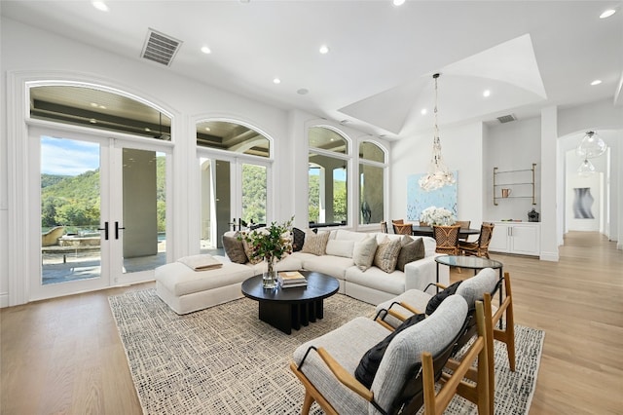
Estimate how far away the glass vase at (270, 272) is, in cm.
292.4
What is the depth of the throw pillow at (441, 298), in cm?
171.6
